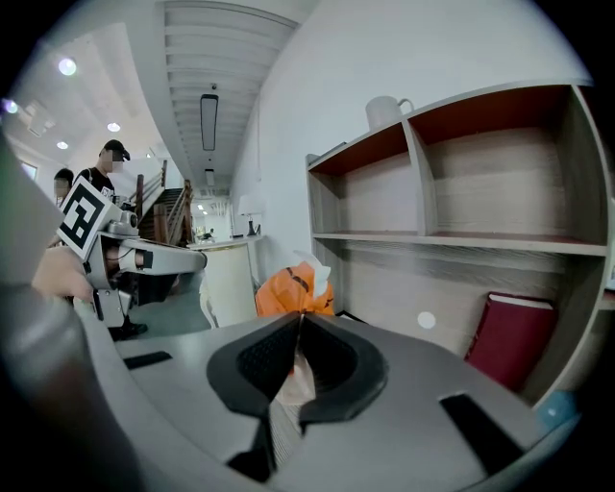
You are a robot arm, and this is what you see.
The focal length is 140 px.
Figure out the depth difference between the point at (205, 197) and the closer point at (405, 141)
In millimeters, please. The point at (205, 197) is 3249 millimeters farther back.
Who's closer to the camera, the point at (441, 212) or the point at (184, 173)? The point at (441, 212) sits closer.
What distance is the point at (209, 150) from the camera at? In millimeters, please. 1956 millimeters, roughly.
